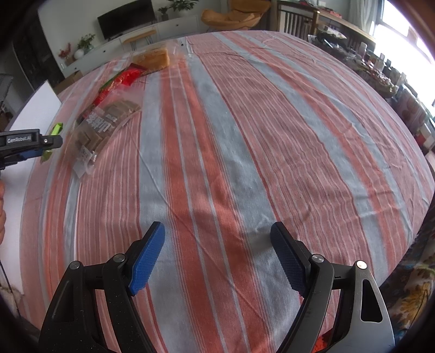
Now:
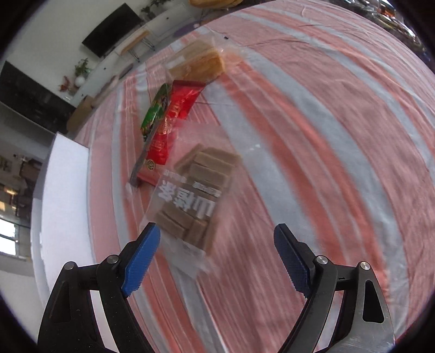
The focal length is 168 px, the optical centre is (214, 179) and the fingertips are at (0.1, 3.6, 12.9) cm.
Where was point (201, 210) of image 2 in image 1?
[101, 128]
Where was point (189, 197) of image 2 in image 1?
[100, 121]
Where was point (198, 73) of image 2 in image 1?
[148, 63]
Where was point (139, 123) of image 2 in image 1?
[100, 87]
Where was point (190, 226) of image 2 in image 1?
[92, 137]
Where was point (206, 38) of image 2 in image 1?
[167, 42]
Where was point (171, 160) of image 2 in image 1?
[103, 102]
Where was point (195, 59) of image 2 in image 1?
[150, 52]
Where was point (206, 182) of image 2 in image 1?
[112, 114]
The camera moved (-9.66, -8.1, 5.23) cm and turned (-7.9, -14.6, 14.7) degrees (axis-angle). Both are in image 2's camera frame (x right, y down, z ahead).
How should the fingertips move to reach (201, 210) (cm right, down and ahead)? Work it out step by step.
Same point in image 1: (101, 128)
Lens distortion: large, but it has little effect on this depth
Corrected for the turn = (101, 128) rotated by (7.9, 14.6, -14.7) degrees = (141, 133)
Disparity in y = 133 − 210 = -77 px
Pixels from centre = 133 − 179 = -46 px
Depth = (focal length × move down − pixels from centre × move ahead) / disparity = (168 × (-8.1) − (-46) × 5.23) / (-77) = (-1360.8 − (-240.58)) / (-77) = -1120.22 / (-77) = 14.5 cm
Right of the camera = (x − centre x) × depth / focal length = (201 − 214) × 14.5 / 168 = -1.1 cm
Down from the camera = (y − centre y) × depth / focal length = (210 − 179) × 14.5 / 168 = 2.7 cm
Offset = (right, down, depth) − fingertips = (-1.1, 2.7, 14.5) − (0.1, 3.6, 12.9) = (-1.2, -0.9, 1.6) cm
Between the fingers? no
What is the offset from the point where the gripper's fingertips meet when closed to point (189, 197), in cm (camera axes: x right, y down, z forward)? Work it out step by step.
Same point in image 1: (100, 121)
Lens distortion: too large to triangulate
Depth ≈ 14.2 cm
Right of the camera = (x − centre x) × depth / focal length = (189 − 214) × 14.2 / 168 = -2.1 cm
Down from the camera = (y − centre y) × depth / focal length = (197 − 179) × 14.2 / 168 = 1.5 cm
Offset = (right, down, depth) − fingertips = (-2.1, 1.5, 14.2) − (0.1, 3.6, 12.9) = (-2.2, -2.1, 1.3) cm
Between the fingers? no
